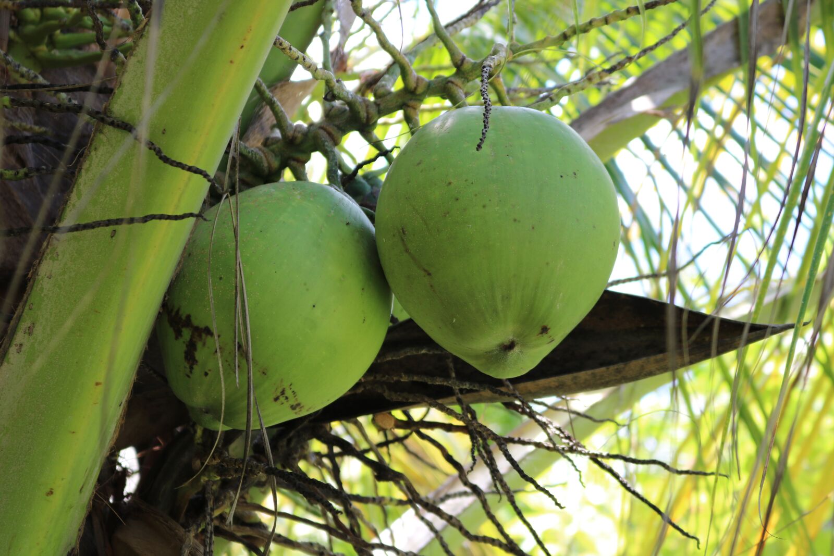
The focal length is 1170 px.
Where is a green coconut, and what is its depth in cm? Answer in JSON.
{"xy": [498, 234], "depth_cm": 93.2}
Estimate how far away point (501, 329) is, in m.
0.973
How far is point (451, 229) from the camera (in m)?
0.941
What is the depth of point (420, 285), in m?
0.974
